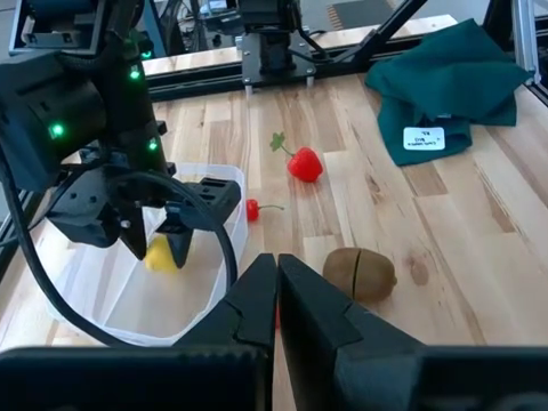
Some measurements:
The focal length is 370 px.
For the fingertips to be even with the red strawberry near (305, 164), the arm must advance 364 mm.
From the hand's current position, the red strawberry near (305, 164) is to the right.
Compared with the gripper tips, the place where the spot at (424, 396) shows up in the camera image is lower.
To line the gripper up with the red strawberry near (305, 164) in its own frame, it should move 61 mm right and 52 mm down.
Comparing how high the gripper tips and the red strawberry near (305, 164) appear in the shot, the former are lower.
